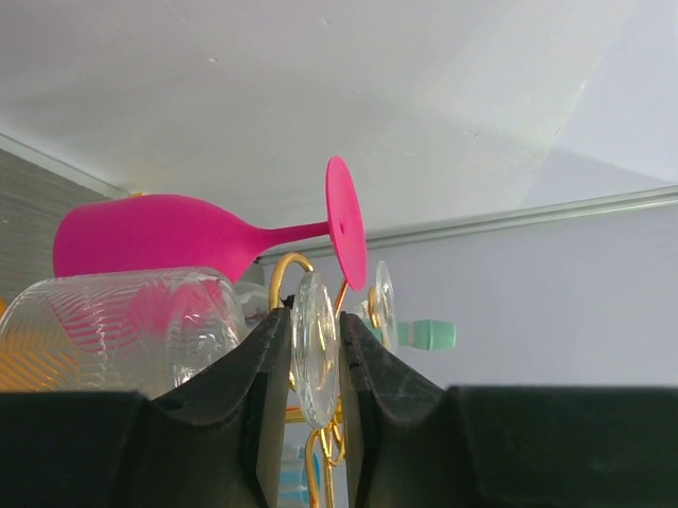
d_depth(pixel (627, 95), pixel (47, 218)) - 7.7 cm
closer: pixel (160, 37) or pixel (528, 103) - pixel (160, 37)
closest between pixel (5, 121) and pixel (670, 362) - pixel (5, 121)
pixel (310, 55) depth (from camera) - 39.9 cm
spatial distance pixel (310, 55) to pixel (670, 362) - 91.6 cm
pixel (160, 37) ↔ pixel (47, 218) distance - 24.5 cm
